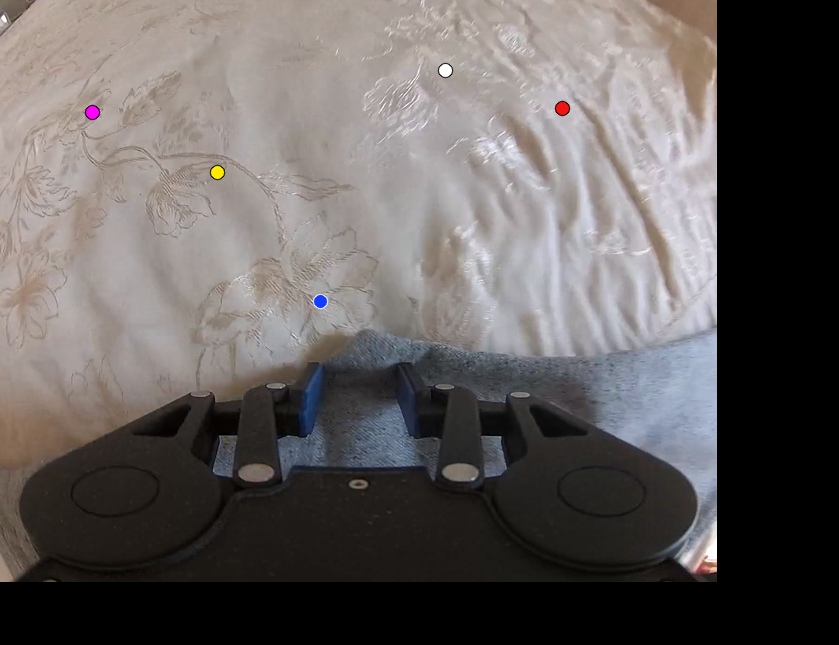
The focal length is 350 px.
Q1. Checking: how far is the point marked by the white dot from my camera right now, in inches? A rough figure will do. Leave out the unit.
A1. 9

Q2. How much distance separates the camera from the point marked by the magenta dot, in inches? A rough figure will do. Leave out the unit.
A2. 8

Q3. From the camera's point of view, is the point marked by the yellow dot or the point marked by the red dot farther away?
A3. point marked by the red dot

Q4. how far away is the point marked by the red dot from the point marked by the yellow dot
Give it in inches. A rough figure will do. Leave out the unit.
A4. 12

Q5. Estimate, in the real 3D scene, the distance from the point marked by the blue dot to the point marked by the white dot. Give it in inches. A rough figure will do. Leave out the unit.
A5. 9

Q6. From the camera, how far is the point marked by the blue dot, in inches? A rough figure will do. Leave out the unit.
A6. 7

